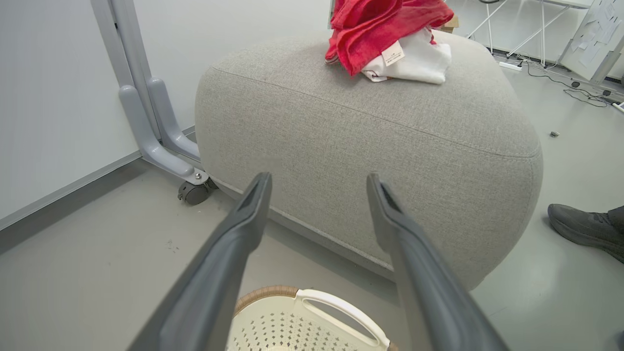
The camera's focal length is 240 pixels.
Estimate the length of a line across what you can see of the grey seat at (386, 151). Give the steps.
Physical size ≈ 52.8 cm
Opposite edges: (195, 126), (543, 172)
Size in pixels = √((543 − 195)² + (172 − 126)²) = 351 px
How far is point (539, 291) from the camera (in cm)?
48.6
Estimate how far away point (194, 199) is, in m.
0.57
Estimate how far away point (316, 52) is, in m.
0.41
